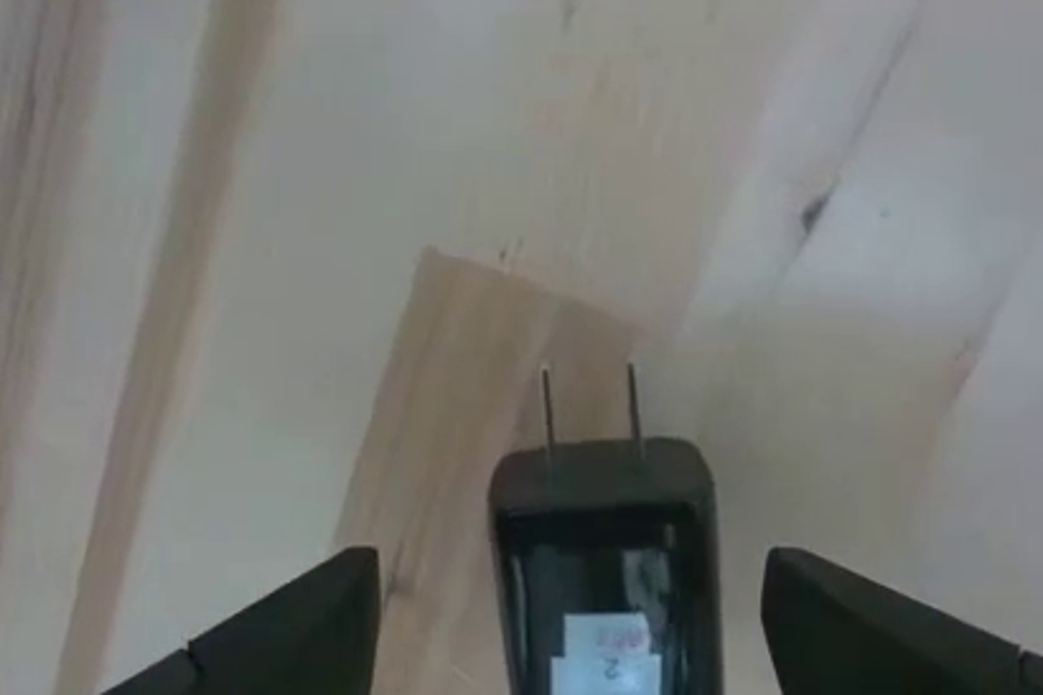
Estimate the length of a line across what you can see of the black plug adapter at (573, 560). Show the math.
Actual size ≈ 3.0 cm
Edges: (496, 566), (715, 551)
Size in pixels = √((715 - 496)² + (566 - 551)²) = 220 px
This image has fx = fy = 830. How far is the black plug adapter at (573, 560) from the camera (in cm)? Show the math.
Depth = focal length × actual size / size in pixels = 830 × 3.0 / 220 = 11.3 cm
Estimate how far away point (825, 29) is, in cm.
12.2
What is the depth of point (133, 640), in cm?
15.8
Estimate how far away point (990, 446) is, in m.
0.13
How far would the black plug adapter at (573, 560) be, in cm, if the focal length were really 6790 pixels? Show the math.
Depth = focal length × actual size / size in pixels = 6790 × 3.0 / 220 = 92.6 cm
